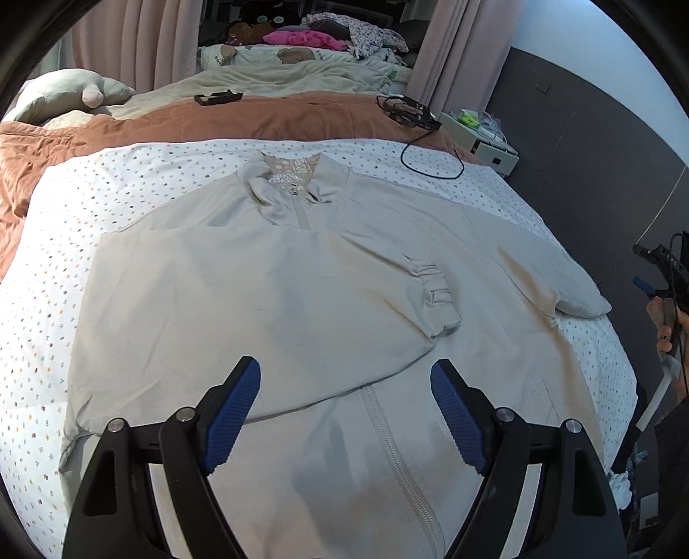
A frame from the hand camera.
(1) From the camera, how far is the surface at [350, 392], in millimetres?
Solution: ~236 mm
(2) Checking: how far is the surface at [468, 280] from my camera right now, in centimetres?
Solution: ~35.3 cm
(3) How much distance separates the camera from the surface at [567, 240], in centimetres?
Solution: ~105.9 cm
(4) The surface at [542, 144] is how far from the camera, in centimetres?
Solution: ~103.9 cm
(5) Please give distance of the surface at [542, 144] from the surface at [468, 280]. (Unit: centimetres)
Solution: ~146.7 cm
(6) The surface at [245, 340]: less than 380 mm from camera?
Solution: yes
